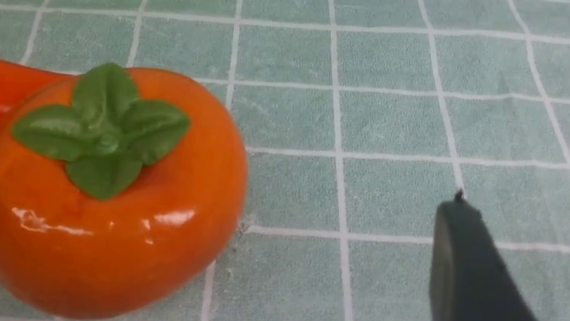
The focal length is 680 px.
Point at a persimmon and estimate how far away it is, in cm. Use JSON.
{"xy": [105, 181], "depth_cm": 19.6}
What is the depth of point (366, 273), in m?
0.245
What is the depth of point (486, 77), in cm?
32.3
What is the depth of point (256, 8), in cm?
35.3
